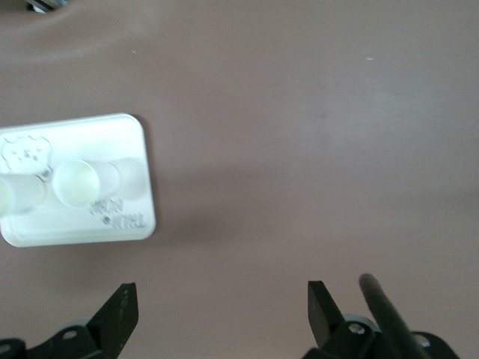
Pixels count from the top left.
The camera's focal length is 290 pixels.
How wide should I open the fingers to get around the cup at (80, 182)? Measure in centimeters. 7.0
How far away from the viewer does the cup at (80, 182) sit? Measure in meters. 0.456
